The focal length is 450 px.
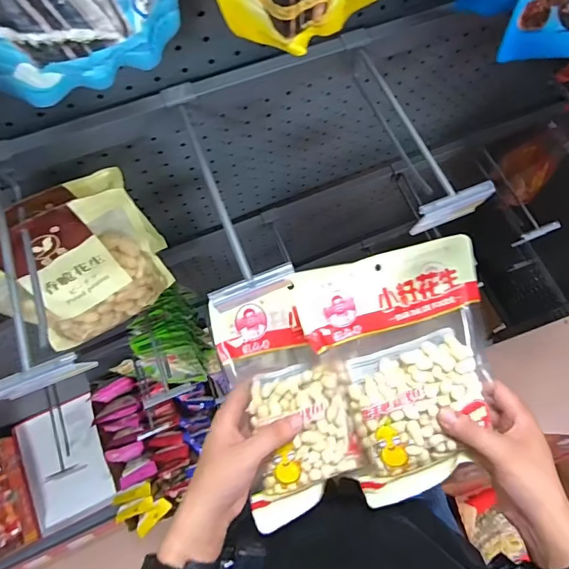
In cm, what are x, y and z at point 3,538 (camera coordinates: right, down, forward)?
(-67.8, 61.2, 120.4)

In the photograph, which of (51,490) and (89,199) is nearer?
(89,199)

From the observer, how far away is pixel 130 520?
3.716ft

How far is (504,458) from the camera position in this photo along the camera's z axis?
41.9 cm

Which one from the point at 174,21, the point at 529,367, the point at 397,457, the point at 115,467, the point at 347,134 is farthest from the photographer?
the point at 529,367

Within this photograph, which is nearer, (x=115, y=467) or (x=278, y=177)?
(x=278, y=177)

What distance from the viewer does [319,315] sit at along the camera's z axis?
445 mm

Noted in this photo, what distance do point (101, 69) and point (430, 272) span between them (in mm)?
325

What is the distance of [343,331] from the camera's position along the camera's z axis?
0.451 meters

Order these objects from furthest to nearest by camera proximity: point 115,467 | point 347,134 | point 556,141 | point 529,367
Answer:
point 529,367
point 115,467
point 556,141
point 347,134

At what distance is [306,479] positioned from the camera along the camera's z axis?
480mm

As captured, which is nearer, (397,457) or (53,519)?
(397,457)

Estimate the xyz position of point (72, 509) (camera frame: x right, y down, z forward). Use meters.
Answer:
(-0.559, 0.593, 1.301)

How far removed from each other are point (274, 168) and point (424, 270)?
0.273 meters

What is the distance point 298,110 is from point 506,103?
15.86 inches

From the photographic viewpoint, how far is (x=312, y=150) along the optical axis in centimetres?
60.4

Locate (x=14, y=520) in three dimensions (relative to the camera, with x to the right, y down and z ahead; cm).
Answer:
(-66.4, 57.8, 122.0)

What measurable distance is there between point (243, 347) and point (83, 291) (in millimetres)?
168

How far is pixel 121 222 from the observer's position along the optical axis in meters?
0.443

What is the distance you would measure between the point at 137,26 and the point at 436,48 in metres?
0.377

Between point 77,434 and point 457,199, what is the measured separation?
1.261 m

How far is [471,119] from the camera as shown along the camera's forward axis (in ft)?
2.274

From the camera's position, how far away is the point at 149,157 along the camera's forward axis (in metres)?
0.482
